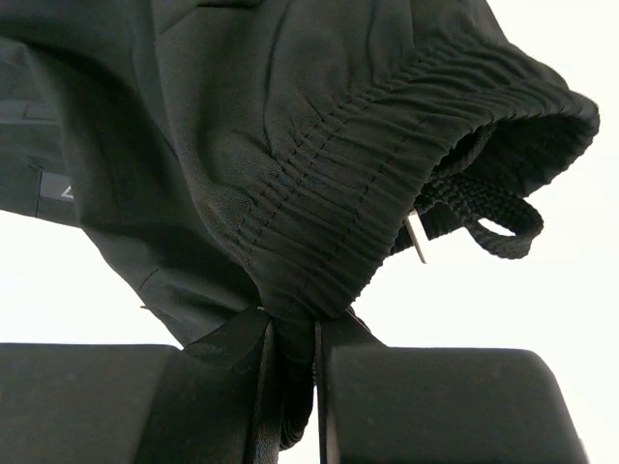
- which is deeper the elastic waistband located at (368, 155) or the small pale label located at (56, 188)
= small pale label
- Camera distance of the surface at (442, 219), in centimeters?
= 16.0
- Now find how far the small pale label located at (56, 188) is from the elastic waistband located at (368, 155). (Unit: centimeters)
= 19.4
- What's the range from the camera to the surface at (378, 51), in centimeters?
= 11.0
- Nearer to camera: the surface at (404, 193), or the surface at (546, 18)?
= surface at (404, 193)
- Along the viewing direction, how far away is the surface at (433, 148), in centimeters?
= 9.6
